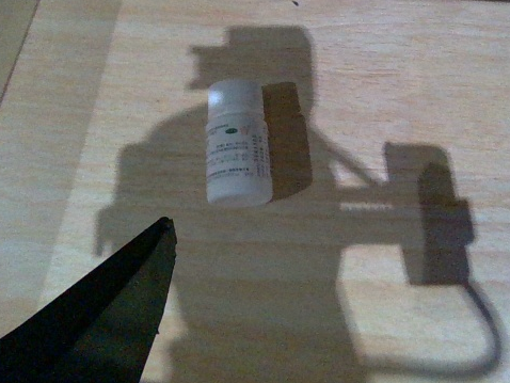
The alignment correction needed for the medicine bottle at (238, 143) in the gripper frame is 4.0 centimetres left and 2.6 centimetres down.
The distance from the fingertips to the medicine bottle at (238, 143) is 9.9 centimetres.
